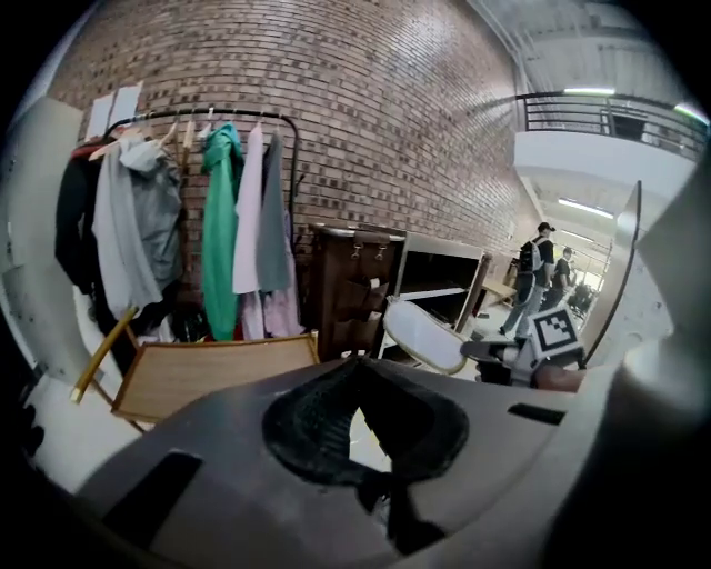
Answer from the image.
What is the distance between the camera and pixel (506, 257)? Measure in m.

2.543

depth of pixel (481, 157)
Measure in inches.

53.9

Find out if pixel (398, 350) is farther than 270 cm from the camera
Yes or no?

No.

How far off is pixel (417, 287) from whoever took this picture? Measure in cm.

94.2

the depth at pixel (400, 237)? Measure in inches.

25.4

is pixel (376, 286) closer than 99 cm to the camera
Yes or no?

Yes.

